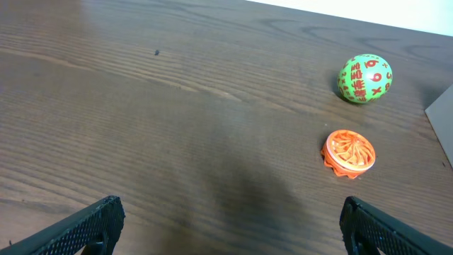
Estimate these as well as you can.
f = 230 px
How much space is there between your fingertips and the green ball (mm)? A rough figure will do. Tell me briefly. The gap between the jaw tips and the green ball is about 278 mm.
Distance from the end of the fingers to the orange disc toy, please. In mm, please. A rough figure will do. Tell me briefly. The orange disc toy is located 196 mm from the end effector's fingertips.
